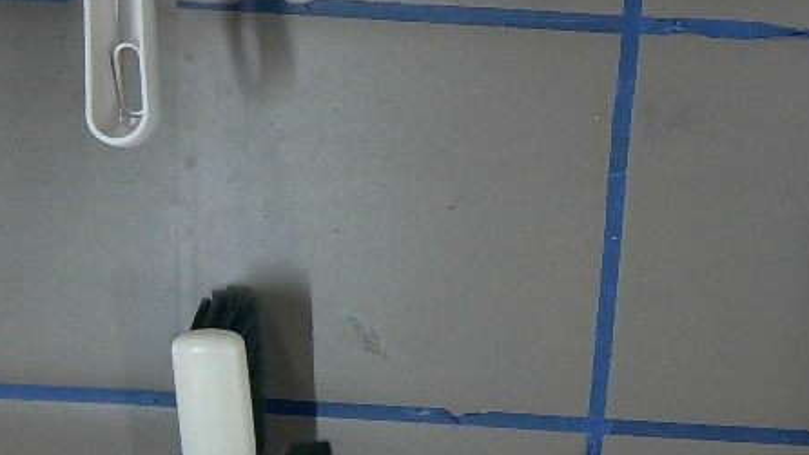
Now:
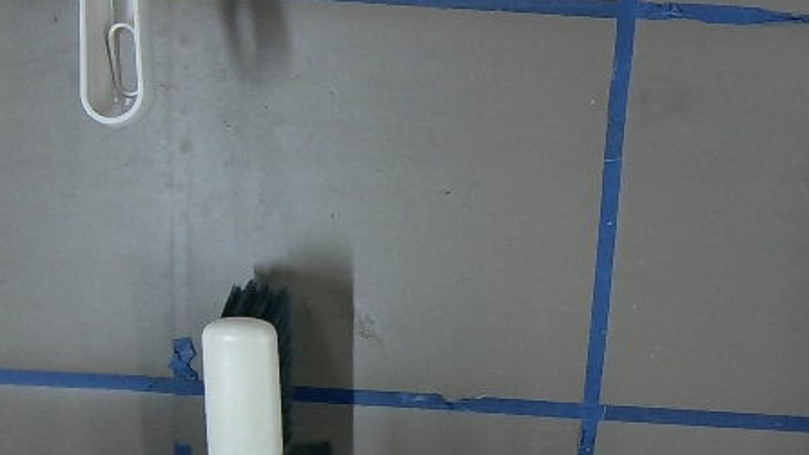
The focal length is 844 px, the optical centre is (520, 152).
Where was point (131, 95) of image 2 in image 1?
[136, 114]
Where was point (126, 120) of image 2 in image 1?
[129, 140]
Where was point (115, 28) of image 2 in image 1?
[120, 47]
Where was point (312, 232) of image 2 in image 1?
[317, 248]
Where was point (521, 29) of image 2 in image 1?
[525, 45]
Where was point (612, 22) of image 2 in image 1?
[616, 37]
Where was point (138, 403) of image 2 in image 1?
[137, 417]
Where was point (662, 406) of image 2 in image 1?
[668, 421]
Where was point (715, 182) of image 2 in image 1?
[720, 196]
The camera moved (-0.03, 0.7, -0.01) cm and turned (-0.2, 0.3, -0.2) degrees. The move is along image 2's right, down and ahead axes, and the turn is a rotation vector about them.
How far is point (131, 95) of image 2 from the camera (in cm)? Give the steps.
Match in image 1: (136, 114)
Lens distortion: small
With the camera's turn undone = (136, 114) rotated by (0.2, -0.3, 0.2) degrees = (131, 110)
Disparity in y = 110 - 95 = 15 px
Pixels from centre = 110 - 152 = -42 px
Depth = (focal length * move down - pixels from centre * move ahead) / disparity = (844 * 0.7 - (-42) * (-0.01)) / 15 = (590.8 - 0.42) / 15 = 590.38 / 15 = 39.4 cm
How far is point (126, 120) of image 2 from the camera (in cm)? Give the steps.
Match in image 1: (129, 140)
Lens distortion: small
With the camera's turn undone = (129, 140) rotated by (0.2, -0.3, 0.2) degrees = (124, 136)
Disparity in y = 136 - 120 = 16 px
Pixels from centre = 136 - 152 = -16 px
Depth = (focal length * move down - pixels from centre * move ahead) / disparity = (844 * 0.7 - (-16) * (-0.01)) / 16 = (590.8 - 0.16) / 16 = 590.64 / 16 = 36.9 cm
